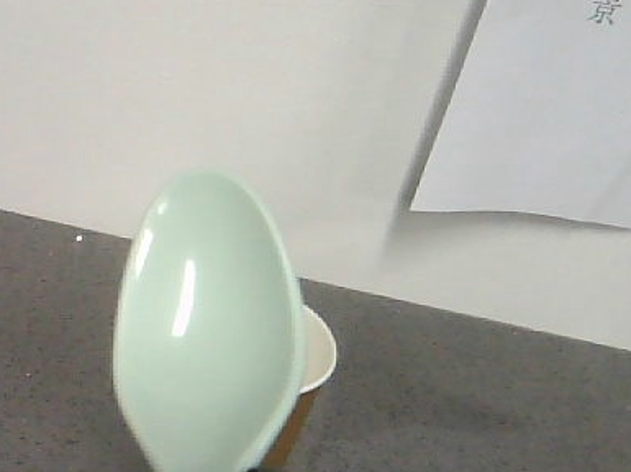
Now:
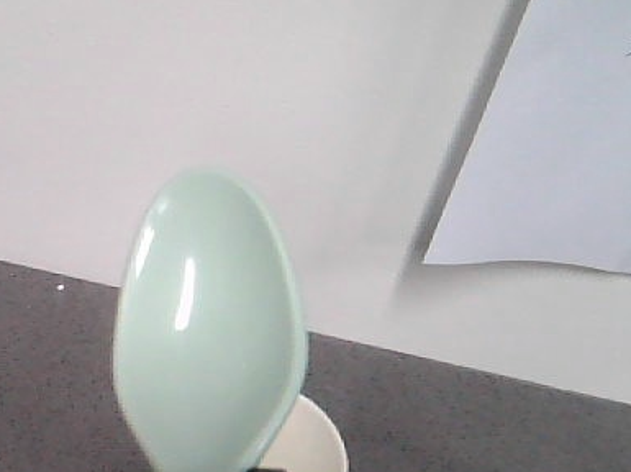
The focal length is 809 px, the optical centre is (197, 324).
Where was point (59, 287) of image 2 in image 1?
[78, 238]
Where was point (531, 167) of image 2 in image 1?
[505, 122]
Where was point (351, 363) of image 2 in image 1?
[344, 305]
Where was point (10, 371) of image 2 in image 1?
[36, 307]
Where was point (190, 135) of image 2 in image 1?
[199, 96]
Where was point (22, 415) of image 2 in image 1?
[48, 343]
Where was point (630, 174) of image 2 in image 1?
[594, 129]
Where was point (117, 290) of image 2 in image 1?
[130, 242]
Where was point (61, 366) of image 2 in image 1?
[82, 304]
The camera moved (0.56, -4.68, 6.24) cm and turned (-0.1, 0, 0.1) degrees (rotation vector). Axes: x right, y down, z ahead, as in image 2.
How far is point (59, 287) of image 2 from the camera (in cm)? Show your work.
In image 1: (78, 238)
Lens distortion: small
Without the rotation = (78, 238) rotated by (0.1, 0, -0.1) degrees = (78, 237)
Disparity in y = 237 - 287 = -50 px
Pixels from centre = 237 - 324 = -87 px
Depth = (focal length × move down - pixels from centre × move ahead) / disparity = (809 × (-4.68) - (-87) × 6.24) / (-50) = (-3786.12 - (-542.88)) / (-50) = -3243.24 / (-50) = 64.9 cm
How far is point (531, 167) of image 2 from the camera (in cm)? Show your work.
In image 1: (505, 122)
Lens distortion: small
Without the rotation = (505, 122) rotated by (0.1, 0, -0.1) degrees = (505, 120)
Disparity in y = 120 - 167 = -47 px
Pixels from centre = 120 - 324 = -204 px
Depth = (focal length × move down - pixels from centre × move ahead) / disparity = (809 × (-4.68) - (-204) × 6.24) / (-47) = (-3786.12 - (-1272.96)) / (-47) = -2513.16 / (-47) = 53.5 cm
